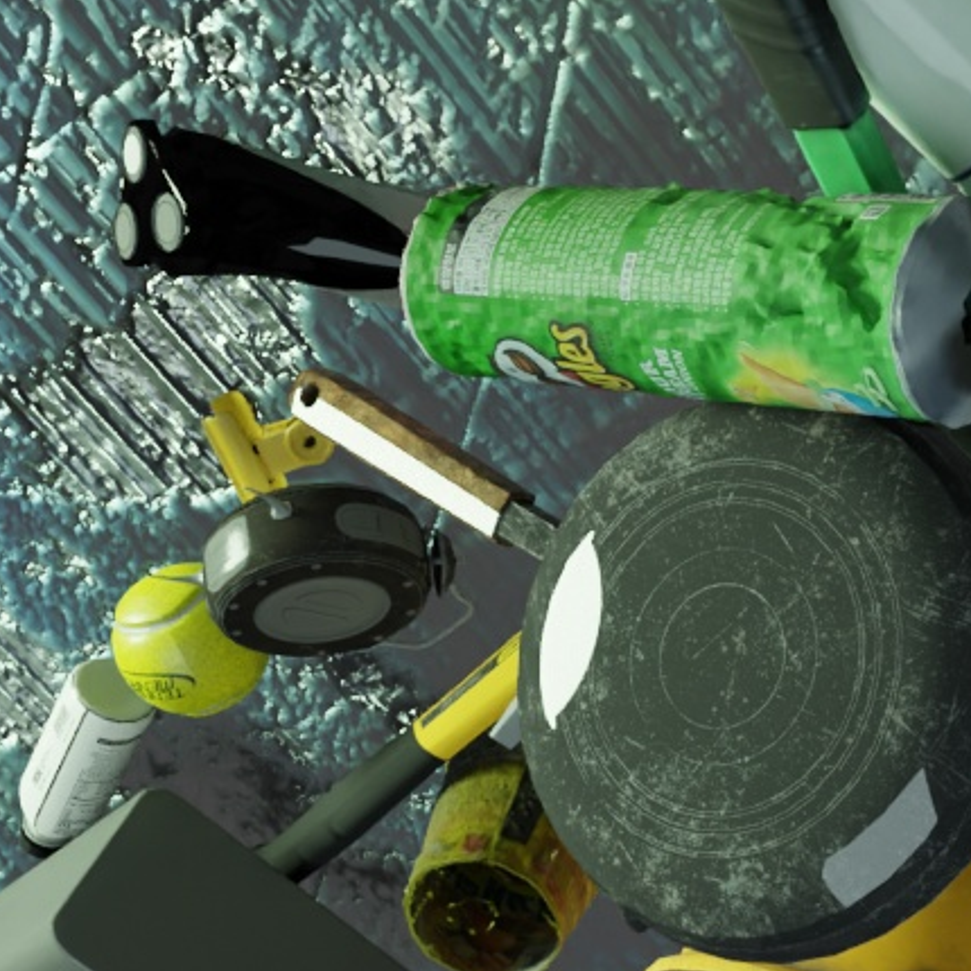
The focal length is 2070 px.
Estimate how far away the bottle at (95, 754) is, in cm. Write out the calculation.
Edges: (121, 676), (33, 846)
True span ≈ 8.9 cm
Span in the image = sqrt((121 - 33)^2 + (846 - 676)^2) = 191 px
Distance = focal length * true span / span in the image = 2070 * 8.9 / 191 = 96.5 cm
